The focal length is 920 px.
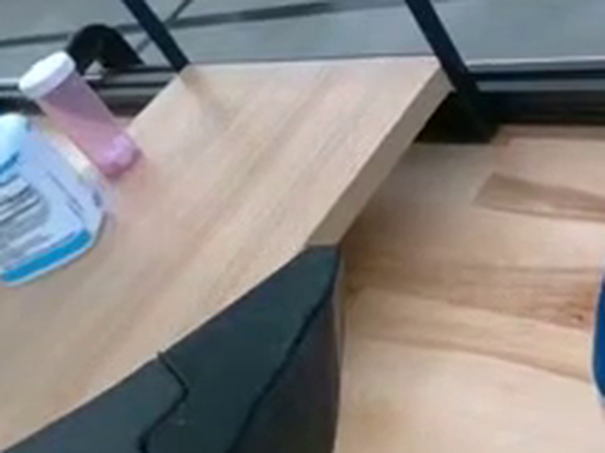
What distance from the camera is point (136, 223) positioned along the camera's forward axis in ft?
1.367

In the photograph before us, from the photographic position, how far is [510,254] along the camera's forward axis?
0.335m

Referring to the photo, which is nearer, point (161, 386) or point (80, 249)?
point (161, 386)

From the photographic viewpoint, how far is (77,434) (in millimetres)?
67

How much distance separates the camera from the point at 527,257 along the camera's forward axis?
330mm

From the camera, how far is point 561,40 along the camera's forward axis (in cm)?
193.3

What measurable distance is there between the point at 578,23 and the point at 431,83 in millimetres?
1720

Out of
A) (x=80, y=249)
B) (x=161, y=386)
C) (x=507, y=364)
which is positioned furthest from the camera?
(x=80, y=249)

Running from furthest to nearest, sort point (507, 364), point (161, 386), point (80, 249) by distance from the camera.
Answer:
1. point (80, 249)
2. point (507, 364)
3. point (161, 386)

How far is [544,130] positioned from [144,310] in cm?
17.6

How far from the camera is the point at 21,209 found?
40.6 centimetres

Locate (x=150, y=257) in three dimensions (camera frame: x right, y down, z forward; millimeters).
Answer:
(-60, 12, 386)

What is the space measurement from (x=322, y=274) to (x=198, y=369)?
2.4 cm

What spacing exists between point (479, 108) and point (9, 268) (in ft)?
0.717

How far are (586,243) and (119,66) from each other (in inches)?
18.66

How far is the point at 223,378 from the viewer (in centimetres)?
7.5

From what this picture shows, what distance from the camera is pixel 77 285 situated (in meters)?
0.404

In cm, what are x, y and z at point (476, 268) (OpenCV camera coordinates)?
(6.6, 1.5, 34.0)

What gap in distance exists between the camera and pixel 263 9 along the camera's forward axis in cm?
294.8

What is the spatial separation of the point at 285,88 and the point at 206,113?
0.157ft

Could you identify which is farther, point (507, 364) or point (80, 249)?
point (80, 249)

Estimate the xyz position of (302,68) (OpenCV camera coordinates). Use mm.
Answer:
(1, -76, 440)
